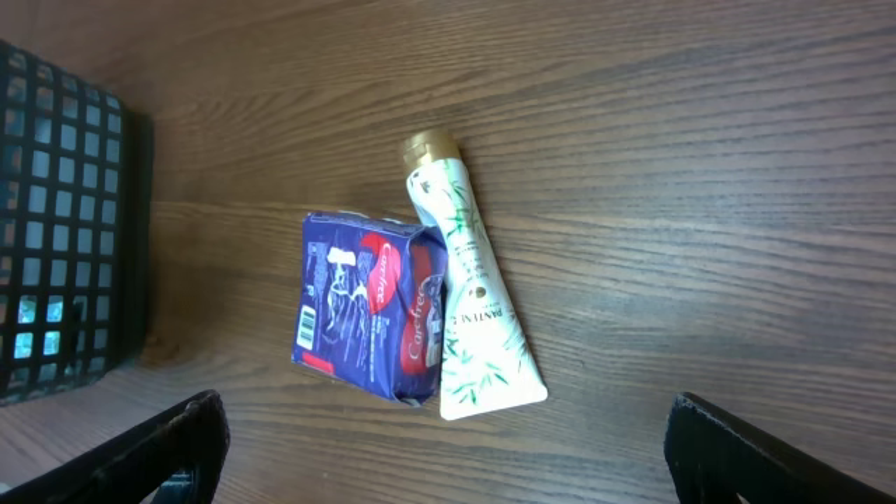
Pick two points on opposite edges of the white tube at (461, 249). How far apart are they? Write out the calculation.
Actual span ≈ 21.0 cm
Opposite edges: (436, 130), (495, 410)
Span in the image = √((495 − 436)² + (410 − 130)²) = 286 px
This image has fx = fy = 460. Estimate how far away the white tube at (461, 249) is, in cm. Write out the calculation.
Distance = focal length × actual span / span in the image = 460 × 21.0 / 286 = 33.8 cm
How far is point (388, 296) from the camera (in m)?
0.315
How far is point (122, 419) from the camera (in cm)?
54.9
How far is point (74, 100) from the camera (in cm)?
49.6
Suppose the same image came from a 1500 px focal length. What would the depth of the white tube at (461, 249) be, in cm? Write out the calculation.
Distance = focal length × actual span / span in the image = 1500 × 21.0 / 286 = 110.1 cm
